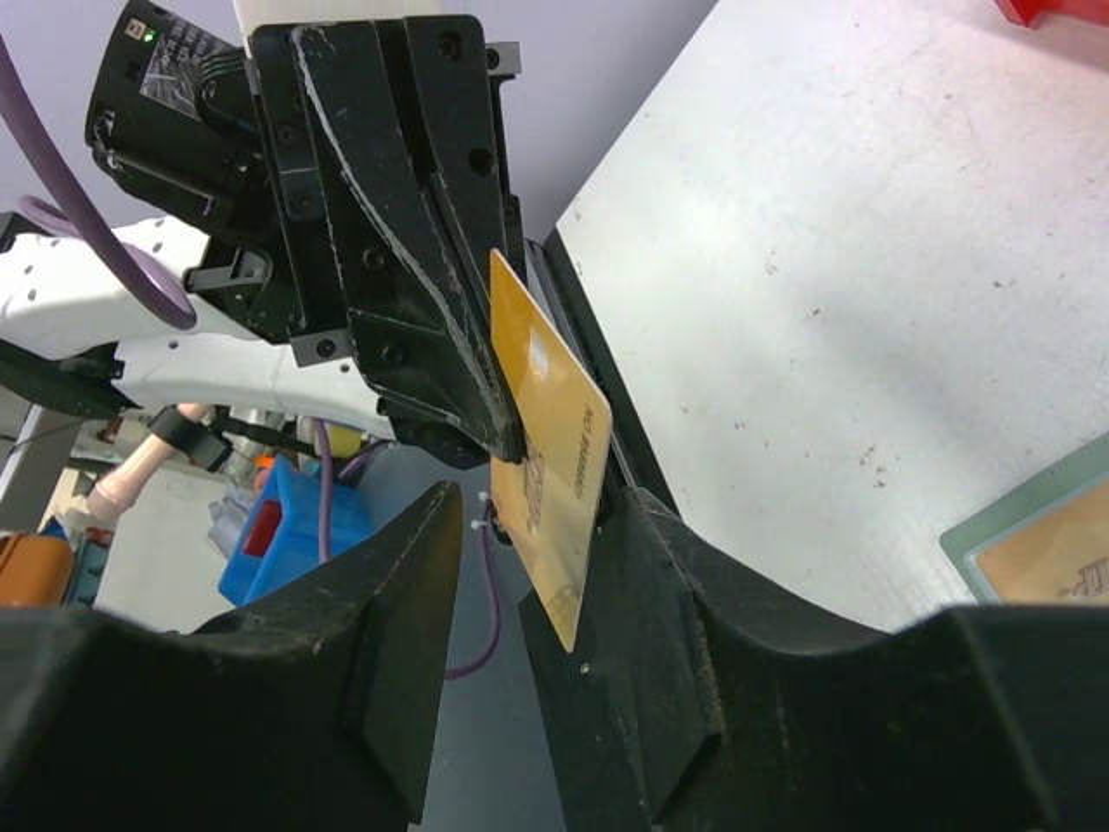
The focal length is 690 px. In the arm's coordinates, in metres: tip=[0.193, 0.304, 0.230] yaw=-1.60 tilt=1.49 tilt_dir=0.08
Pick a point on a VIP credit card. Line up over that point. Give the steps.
VIP credit card: pixel (544, 494)
Spot straight below the gripper: (549, 503)
Gap right in the image ≈ -0.002 m
Gap up in the image ≈ 0.003 m
Image right, in the arm's axes = (cos(yaw), sin(yaw)) = (cos(-1.60), sin(-1.60)) = (-0.029, -1.000)
Image up, in the arm's axes = (-sin(yaw), cos(yaw)) = (1.000, -0.029)
Move = gap right * image right + gap up * image up = -0.002 * (-0.029, -1.000) + 0.003 * (1.000, -0.029) = (0.003, 0.002) m
New position = tip + move = (0.193, 0.304) + (0.003, 0.002) = (0.196, 0.306) m
Length of the move = sqrt(0.003^2 + 0.002^2) = 0.004 m
Lined up before moving (within 0.02 m)? 0.004 < 0.02, so yes
